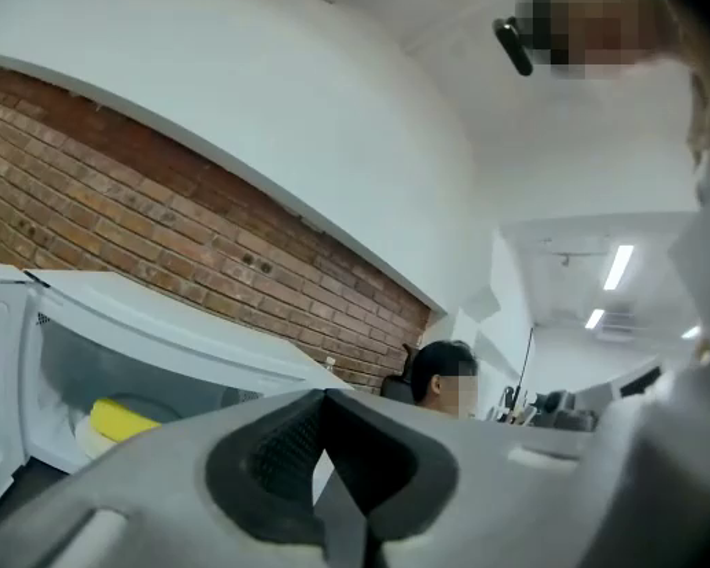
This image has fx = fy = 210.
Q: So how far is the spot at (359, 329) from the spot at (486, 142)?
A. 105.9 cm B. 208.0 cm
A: B
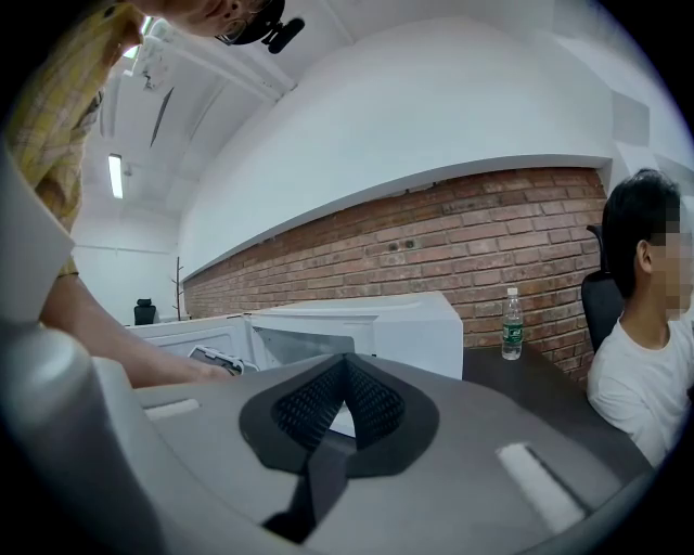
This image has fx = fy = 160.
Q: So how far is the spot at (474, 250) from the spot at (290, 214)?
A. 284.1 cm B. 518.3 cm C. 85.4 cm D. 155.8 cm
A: C
